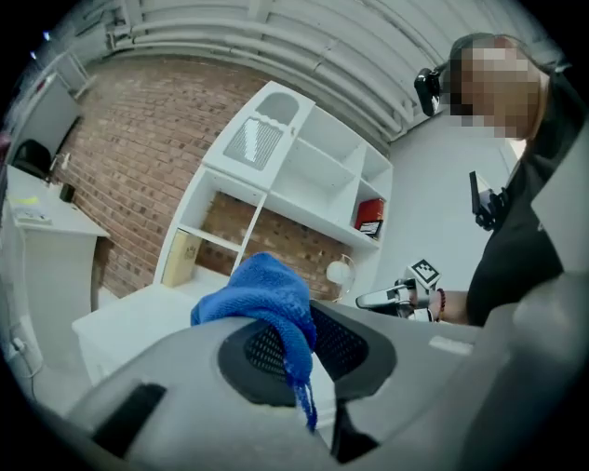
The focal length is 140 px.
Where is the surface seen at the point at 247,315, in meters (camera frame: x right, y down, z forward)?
(-0.031, 0.052, 0.083)

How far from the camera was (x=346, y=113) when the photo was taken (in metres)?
1.14

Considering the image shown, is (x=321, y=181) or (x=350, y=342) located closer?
(x=350, y=342)

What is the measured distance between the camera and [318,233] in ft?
3.13

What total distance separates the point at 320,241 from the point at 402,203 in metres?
0.81

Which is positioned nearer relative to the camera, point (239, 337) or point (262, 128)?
point (239, 337)

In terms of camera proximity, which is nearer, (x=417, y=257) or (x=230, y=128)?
(x=230, y=128)

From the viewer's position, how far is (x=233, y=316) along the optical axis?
0.08 meters

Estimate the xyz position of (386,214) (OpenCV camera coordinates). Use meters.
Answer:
(0.582, -0.133, 0.789)

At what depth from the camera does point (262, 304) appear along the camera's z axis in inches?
3.37

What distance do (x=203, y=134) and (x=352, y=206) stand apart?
1.06 m

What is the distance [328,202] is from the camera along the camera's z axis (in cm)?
91.1

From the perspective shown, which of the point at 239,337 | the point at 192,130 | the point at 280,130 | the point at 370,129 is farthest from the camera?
the point at 370,129

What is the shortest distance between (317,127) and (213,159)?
70.3cm

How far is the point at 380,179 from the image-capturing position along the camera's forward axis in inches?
36.01

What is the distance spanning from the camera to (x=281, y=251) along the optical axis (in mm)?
871

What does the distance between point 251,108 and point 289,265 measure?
2.936 ft

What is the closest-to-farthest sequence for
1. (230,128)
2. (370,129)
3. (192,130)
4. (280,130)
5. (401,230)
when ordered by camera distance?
(230,128) → (280,130) → (192,130) → (401,230) → (370,129)

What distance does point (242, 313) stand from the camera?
0.08m

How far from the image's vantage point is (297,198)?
2.820ft

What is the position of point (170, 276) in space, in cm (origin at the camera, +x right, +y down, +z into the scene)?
(-46.4, 15.5, 42.0)

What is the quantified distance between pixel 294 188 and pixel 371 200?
0.51m

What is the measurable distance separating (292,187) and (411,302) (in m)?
0.81
